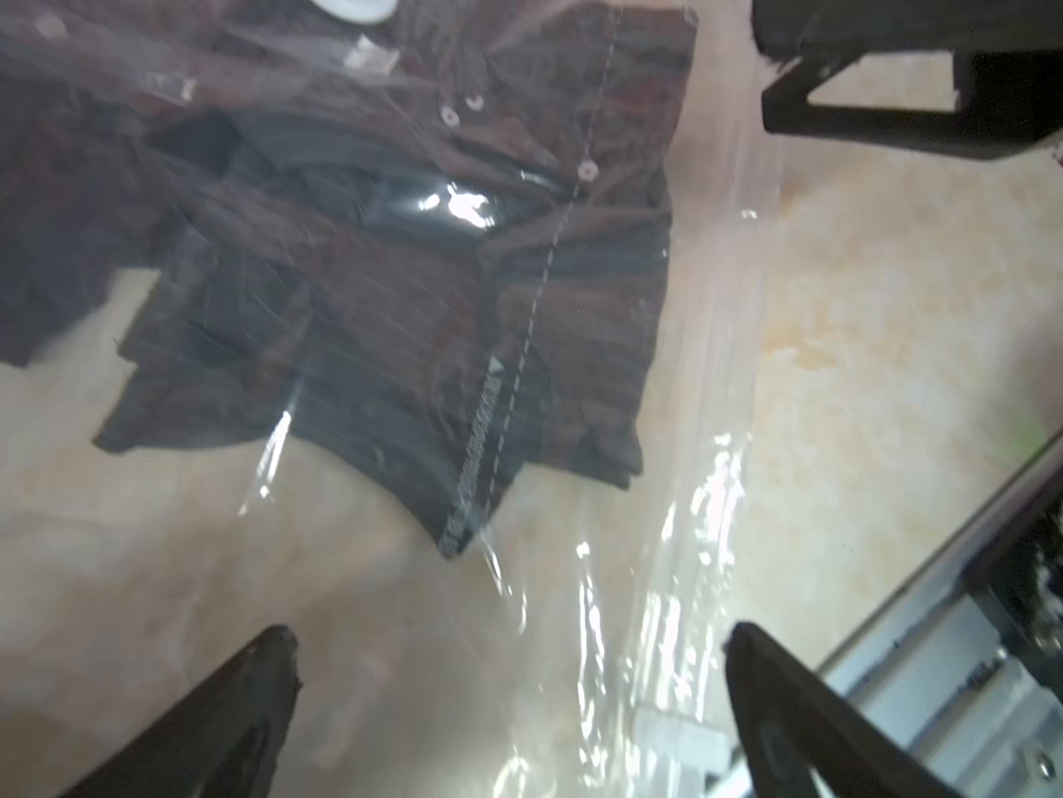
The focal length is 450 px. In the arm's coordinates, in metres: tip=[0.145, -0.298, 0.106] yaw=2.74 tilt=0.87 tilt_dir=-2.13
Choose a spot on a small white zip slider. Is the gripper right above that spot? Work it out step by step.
Small white zip slider: at (679, 733)
Going straight down, the gripper lands at: (465, 620)
Error right in the image ≈ 0.089 m
Error up in the image ≈ -0.040 m
Image right, in the arm's axes = (cos(yaw), sin(yaw)) = (cos(2.74), sin(2.74)) = (-0.920, 0.391)
Image up, in the arm's axes = (-sin(yaw), cos(yaw)) = (-0.391, -0.920)
Move = error right × image right + error up × image up = 0.089 × (-0.920, 0.391) + (-0.040) × (-0.391, -0.920) = (-0.066, 0.072) m
Target = tip + move = (0.145, -0.298) + (-0.066, 0.072) = (0.079, -0.226) m
Distance to move = √((-0.066)² + 0.072²) = 0.098 m
Lined up (within 0.02 m)? 0.098 ≥ 0.02, so no
